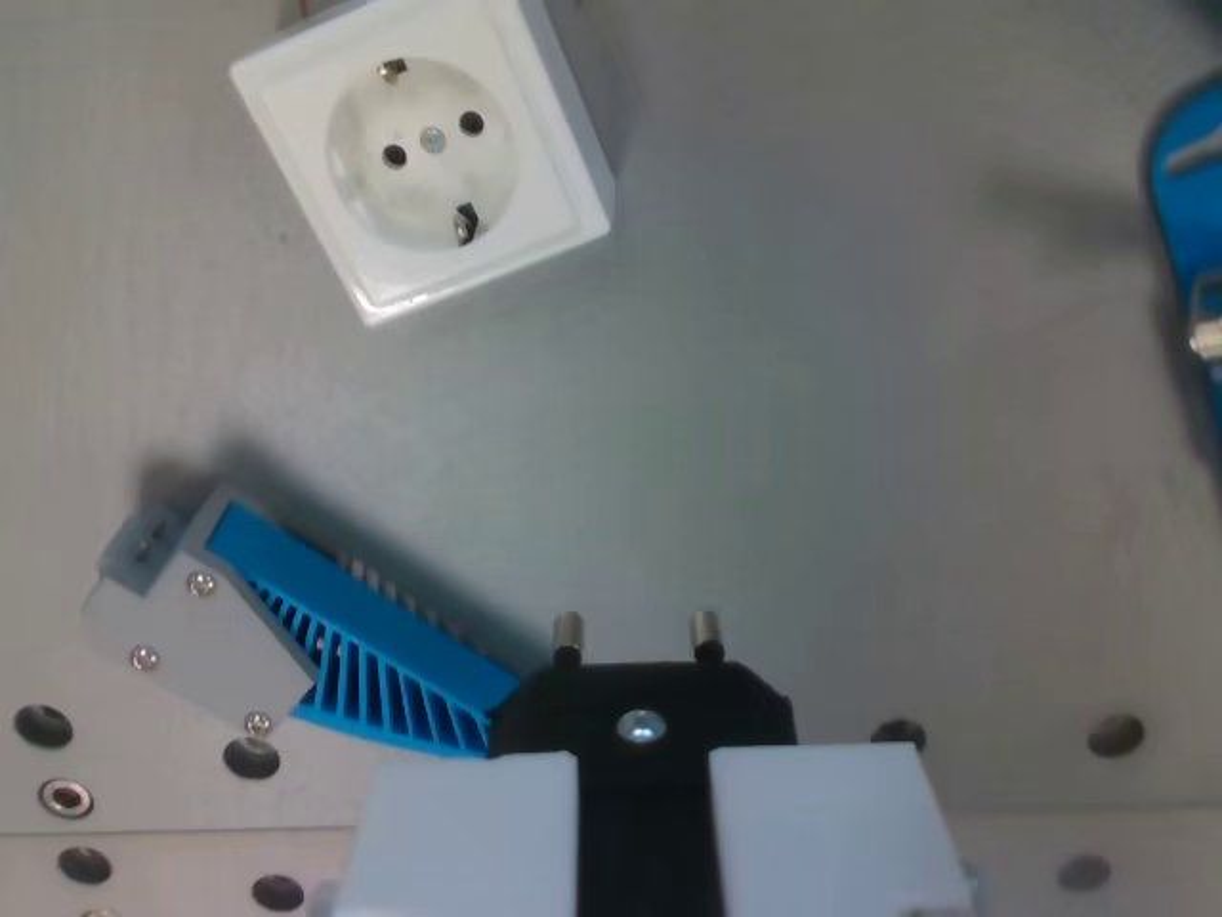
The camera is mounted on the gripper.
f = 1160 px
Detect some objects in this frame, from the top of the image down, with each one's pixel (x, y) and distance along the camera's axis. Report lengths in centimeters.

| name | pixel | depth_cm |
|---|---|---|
| white power socket | [434, 149] | 25.9 |
| blue metal part | [386, 675] | 32.7 |

